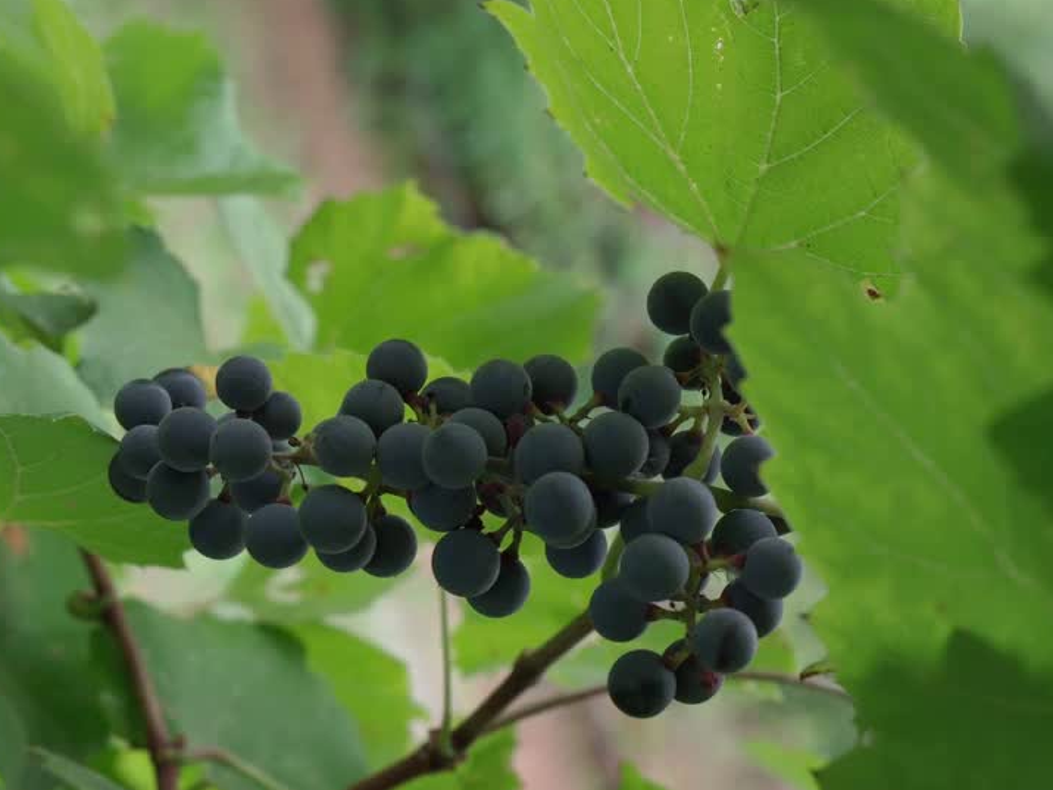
Input: What does the hanging grape bunch in background at (503,486) measure lengthwise in mm? No need to be exact.
Output: Taking its longest dimension, the hanging grape bunch in background at (503,486) measures about 112 millimetres.
Input: Say which is more distant from the camera: the brown stem at (153,727) or the hanging grape bunch in background at (503,486).
Output: Given the brown stem at (153,727) and the hanging grape bunch in background at (503,486), the farther one from the lens is the brown stem.
